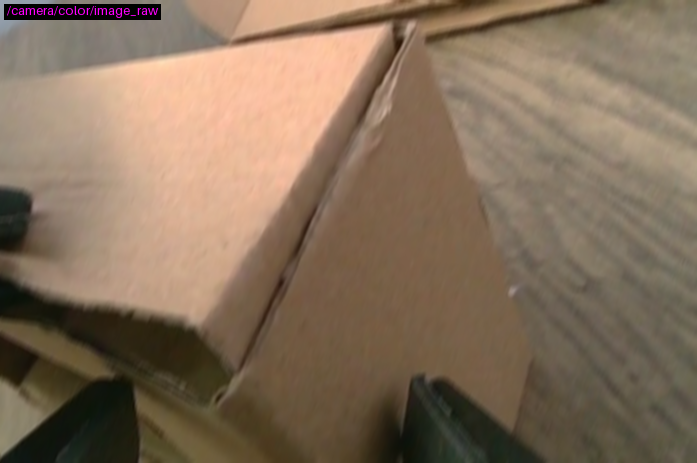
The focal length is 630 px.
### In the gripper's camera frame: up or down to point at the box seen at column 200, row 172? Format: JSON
{"estimate": "up"}

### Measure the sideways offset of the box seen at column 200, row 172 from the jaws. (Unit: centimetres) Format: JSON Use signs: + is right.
{"right_cm": -1.0}

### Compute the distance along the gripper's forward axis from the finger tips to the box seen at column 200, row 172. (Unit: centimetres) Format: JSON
{"estimate_cm": 0.5}

